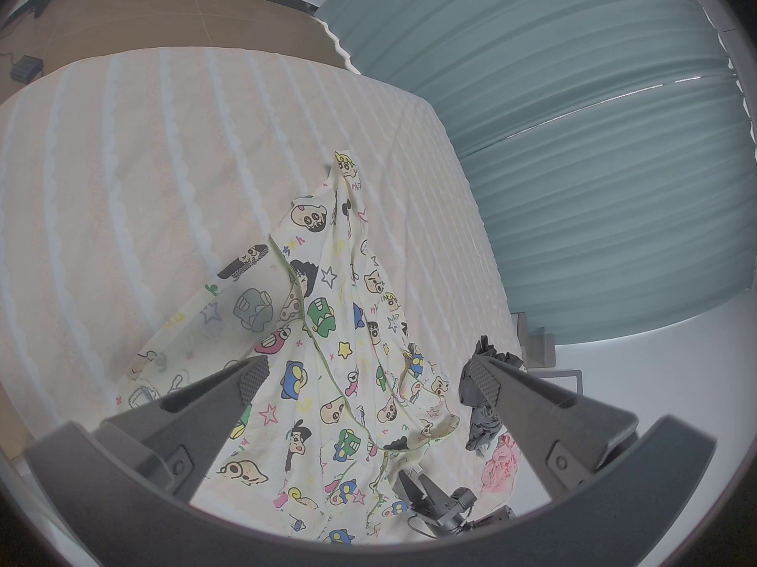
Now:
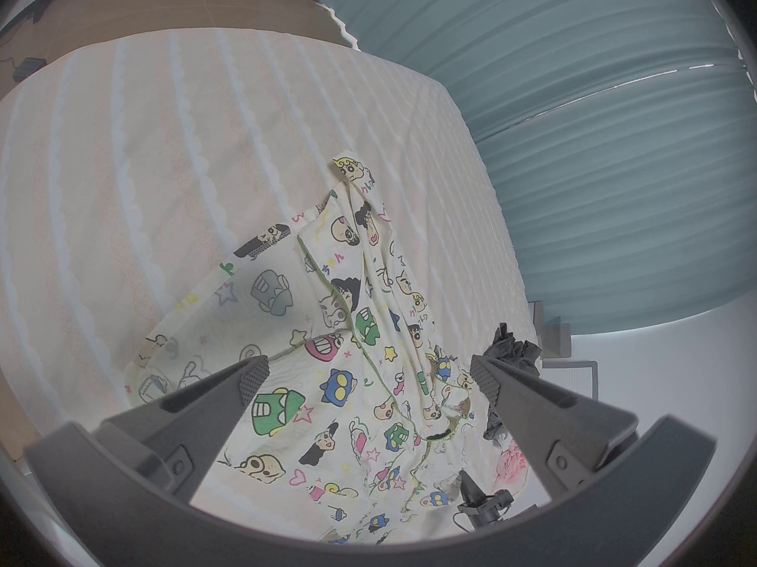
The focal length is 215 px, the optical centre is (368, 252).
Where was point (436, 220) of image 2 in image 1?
[415, 238]
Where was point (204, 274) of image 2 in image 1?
[190, 294]
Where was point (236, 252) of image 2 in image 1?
[220, 274]
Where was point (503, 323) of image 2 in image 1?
[484, 336]
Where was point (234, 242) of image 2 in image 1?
[217, 264]
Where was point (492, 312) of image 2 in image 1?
[472, 325]
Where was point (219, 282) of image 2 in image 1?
[205, 302]
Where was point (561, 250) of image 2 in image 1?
[543, 263]
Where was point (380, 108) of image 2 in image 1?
[363, 129]
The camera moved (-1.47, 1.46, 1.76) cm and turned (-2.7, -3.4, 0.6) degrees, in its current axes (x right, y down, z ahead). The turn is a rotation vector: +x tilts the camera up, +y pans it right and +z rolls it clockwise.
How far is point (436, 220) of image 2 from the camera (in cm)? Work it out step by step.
Match in image 1: (415, 238)
Lens distortion: small
Without the rotation = (415, 238) rotated by (2.7, 3.4, -0.6) degrees = (429, 227)
Shift in x = 429 - 436 = -7 px, too small to triangulate
Estimated depth ≈ 47.0 cm
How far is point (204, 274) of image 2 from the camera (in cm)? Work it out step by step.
Match in image 1: (190, 294)
Lens distortion: too large to triangulate
Estimated depth ≈ 16.6 cm
